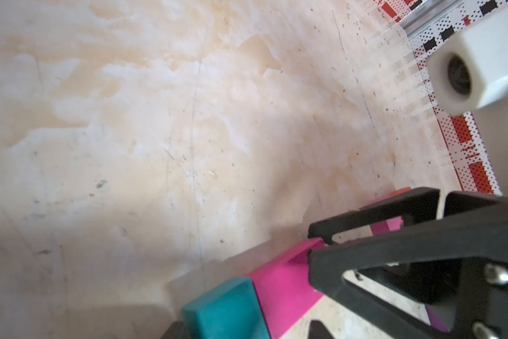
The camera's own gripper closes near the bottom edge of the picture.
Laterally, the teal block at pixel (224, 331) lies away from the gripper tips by 0.8 centimeters to the left.
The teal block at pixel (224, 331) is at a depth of 9.5 centimeters.
